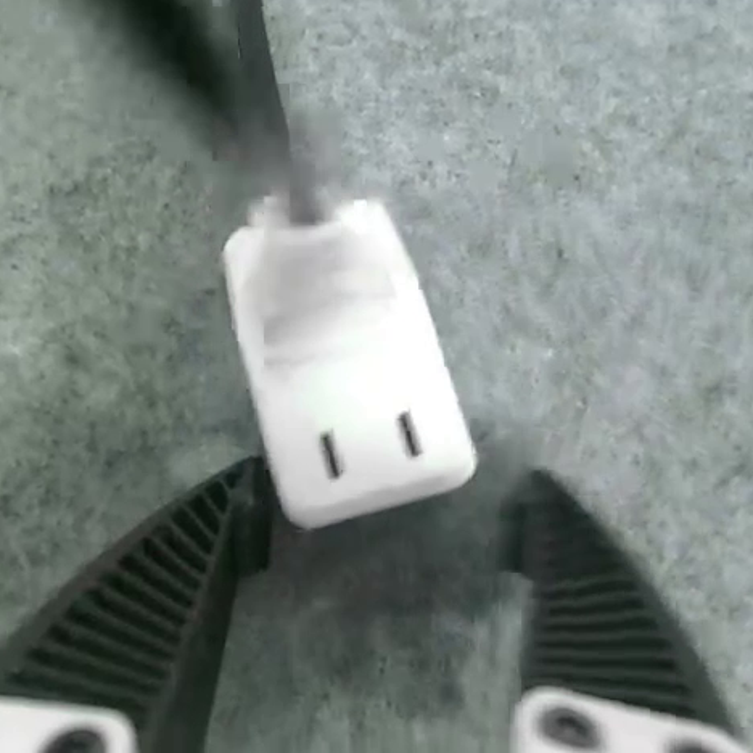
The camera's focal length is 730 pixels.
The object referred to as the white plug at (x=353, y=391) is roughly 44 millimetres long.
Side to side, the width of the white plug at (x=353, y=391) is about 30 millimetres.
